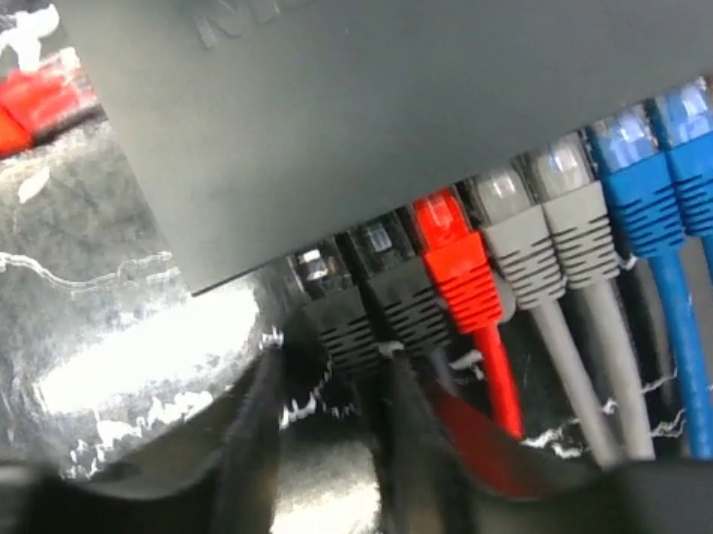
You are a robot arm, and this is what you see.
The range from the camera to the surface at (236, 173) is 12.0 cm.
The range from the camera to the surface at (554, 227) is 13.1 cm.
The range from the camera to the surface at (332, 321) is 13.7 cm.
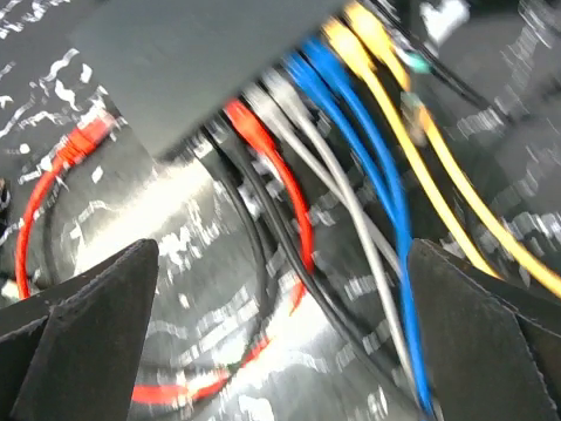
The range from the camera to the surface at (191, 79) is 26.6 cm.
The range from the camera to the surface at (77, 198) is 30.9 cm.
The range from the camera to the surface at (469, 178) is 26.0 cm.
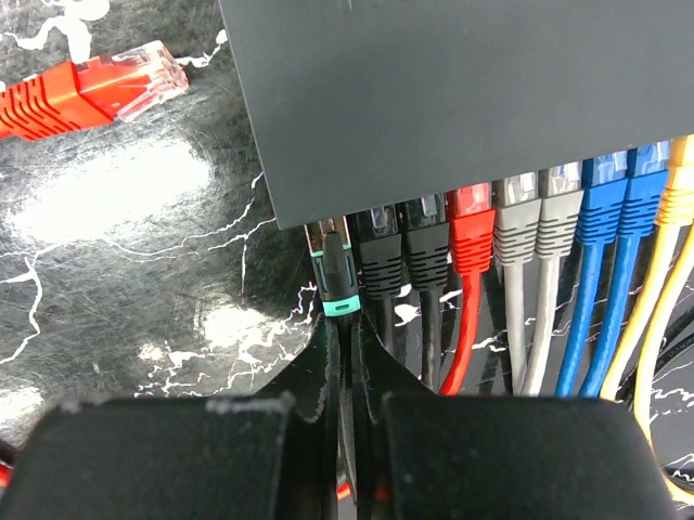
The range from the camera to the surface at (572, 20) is 9.8 cm.
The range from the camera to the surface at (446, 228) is 12.6 cm.
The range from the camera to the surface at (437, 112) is 10.2 cm.
